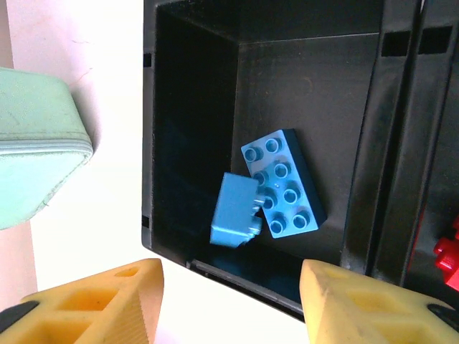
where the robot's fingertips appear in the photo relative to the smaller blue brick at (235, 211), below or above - Below
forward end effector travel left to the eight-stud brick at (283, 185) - 85 mm
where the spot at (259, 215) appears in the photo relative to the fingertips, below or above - Above
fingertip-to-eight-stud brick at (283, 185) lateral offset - Right: 32 mm
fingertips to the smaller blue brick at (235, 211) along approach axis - 77 mm
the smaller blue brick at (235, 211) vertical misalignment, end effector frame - Down: 29 mm
